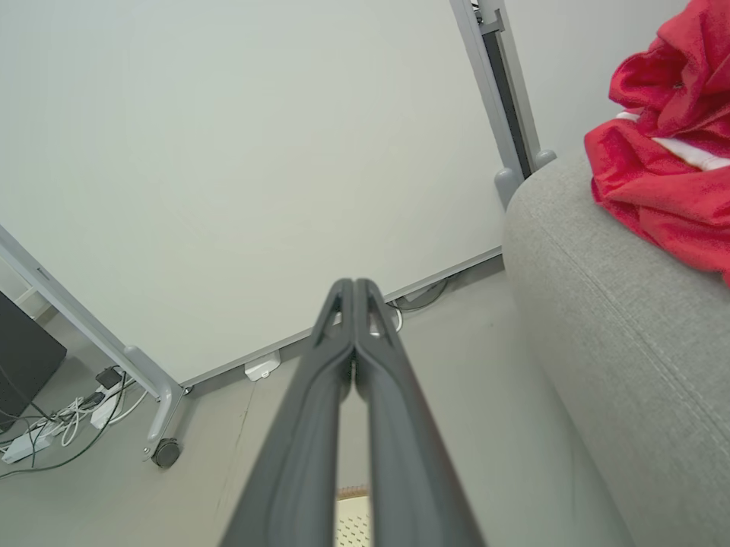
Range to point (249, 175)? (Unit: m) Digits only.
0.703
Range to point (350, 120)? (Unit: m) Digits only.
0.663
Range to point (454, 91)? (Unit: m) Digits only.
0.648
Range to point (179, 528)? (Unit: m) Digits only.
0.710
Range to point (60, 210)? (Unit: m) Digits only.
0.717
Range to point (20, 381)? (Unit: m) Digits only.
1.653
